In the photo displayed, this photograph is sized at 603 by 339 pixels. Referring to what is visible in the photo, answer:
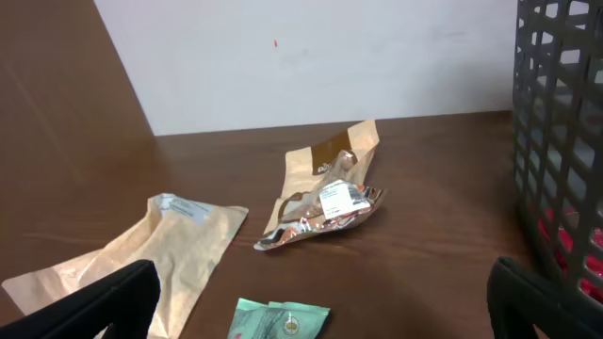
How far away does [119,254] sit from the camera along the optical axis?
1.035 ft

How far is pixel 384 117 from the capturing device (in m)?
0.61

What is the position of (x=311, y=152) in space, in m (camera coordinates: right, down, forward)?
(0.013, -0.029, 0.497)

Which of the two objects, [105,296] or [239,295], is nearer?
[105,296]

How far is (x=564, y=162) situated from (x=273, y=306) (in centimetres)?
24.5

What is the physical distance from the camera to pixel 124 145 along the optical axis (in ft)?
2.17

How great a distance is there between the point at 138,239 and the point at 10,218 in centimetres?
29.8

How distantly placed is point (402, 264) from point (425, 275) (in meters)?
0.02

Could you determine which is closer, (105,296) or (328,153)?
(105,296)

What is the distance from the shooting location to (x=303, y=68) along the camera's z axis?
23.22 inches

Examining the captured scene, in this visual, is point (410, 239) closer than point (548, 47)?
No

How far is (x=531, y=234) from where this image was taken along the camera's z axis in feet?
0.94

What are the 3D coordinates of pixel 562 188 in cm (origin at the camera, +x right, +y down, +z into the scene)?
(17.4, 1.3, 20.3)

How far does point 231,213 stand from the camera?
400mm

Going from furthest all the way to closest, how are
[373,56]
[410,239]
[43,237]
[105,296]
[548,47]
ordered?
[373,56] → [43,237] → [410,239] → [548,47] → [105,296]

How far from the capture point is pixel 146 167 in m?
0.60

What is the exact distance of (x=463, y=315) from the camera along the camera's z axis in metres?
0.25

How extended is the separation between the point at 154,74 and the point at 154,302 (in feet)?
2.22

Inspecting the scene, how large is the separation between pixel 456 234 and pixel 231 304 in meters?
0.24

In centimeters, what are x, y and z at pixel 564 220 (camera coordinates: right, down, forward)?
(17.6, 3.4, 20.4)

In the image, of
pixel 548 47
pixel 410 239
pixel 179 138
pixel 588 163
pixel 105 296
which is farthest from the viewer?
pixel 179 138

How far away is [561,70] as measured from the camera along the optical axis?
190 millimetres

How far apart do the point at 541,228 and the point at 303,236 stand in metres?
0.21
